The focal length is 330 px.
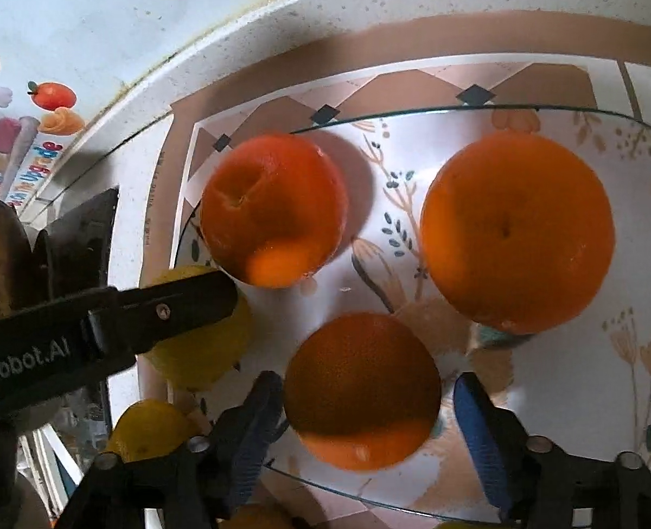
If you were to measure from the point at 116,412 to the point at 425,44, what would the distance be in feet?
1.33

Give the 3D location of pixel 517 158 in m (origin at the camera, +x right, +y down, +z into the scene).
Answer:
(0.049, -0.029, 0.075)

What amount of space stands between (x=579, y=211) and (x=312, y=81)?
17.0 cm

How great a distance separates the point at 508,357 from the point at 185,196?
0.753 feet

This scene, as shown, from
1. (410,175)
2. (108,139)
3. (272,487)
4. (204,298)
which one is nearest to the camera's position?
(204,298)

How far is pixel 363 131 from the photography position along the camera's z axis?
134 millimetres

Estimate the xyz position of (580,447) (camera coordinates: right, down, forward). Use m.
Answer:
(0.098, 0.070, 0.087)

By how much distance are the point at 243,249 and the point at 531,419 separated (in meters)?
0.13

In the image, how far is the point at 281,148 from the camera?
0.388ft

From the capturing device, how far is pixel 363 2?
0.15m

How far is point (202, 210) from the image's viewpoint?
0.428 ft

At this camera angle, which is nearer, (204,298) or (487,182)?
(487,182)

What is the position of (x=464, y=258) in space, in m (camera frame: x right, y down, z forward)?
(0.037, -0.002, 0.084)

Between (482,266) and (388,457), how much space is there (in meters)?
0.06

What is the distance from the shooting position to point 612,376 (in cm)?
8.7

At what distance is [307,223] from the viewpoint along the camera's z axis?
0.385ft

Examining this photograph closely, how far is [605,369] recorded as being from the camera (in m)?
0.09

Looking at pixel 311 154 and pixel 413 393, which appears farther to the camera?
pixel 311 154

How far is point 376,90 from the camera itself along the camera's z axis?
162mm

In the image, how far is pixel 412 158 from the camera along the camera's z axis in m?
0.13

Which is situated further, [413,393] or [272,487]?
[272,487]

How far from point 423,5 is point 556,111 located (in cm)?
10.7

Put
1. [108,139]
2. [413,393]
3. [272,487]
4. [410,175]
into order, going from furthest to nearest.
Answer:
[108,139], [272,487], [410,175], [413,393]
